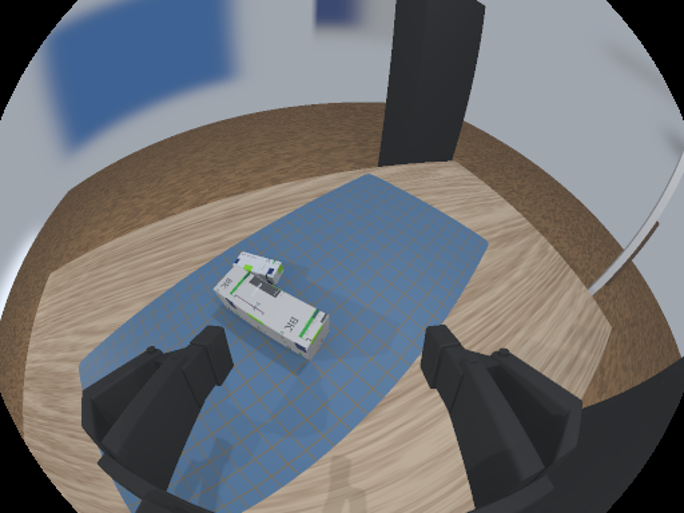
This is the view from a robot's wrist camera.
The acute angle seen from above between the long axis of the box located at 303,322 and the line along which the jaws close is 28 deg.
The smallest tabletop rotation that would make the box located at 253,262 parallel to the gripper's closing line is 17 deg.
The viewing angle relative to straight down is 41 deg.
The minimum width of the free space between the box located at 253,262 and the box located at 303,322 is 0.4 inches.
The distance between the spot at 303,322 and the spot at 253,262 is 4.8 inches.
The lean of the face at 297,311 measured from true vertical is 90 deg.
